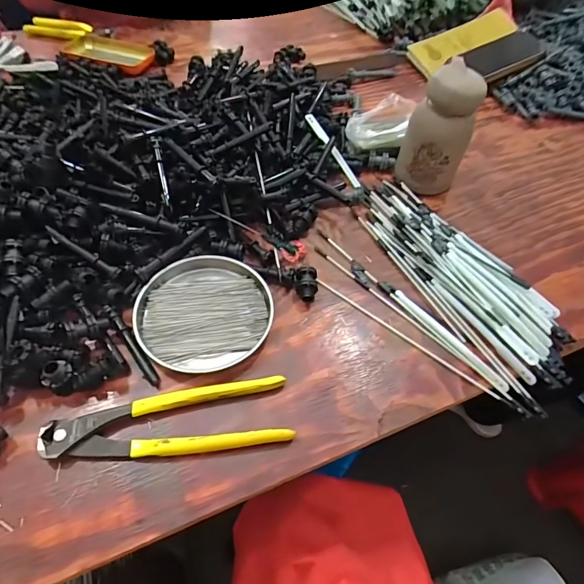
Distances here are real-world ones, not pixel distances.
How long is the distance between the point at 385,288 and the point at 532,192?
28.9 centimetres

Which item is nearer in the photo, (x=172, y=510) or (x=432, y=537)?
(x=172, y=510)

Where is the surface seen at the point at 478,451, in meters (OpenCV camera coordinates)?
(0.530, 0.453, 1.133)

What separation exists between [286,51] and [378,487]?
0.733 m

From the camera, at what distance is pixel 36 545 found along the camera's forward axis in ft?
0.966

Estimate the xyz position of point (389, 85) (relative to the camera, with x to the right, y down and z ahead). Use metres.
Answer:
(0.175, -0.371, 0.715)

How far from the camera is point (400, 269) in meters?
0.470

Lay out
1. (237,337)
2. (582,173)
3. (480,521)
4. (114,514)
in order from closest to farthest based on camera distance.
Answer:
(114,514) → (237,337) → (582,173) → (480,521)

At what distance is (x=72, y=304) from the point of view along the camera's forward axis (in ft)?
1.330

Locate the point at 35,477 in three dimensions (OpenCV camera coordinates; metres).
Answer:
(-0.207, 0.149, 0.321)

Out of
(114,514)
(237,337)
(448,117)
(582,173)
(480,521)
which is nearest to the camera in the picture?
(114,514)

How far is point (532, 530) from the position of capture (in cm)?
105.8

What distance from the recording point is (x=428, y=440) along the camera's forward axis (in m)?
1.251

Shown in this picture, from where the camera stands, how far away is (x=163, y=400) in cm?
35.3

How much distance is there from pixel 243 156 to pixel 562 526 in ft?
3.798

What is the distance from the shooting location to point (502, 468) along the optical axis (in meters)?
1.089

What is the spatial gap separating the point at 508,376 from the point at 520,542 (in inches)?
39.88

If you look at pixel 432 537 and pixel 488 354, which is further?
pixel 432 537

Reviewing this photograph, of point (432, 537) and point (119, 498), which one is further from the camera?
point (432, 537)

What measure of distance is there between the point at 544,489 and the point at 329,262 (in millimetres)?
954

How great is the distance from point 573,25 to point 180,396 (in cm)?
103.6

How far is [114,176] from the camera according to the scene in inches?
17.80

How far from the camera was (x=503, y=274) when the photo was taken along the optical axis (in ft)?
1.450
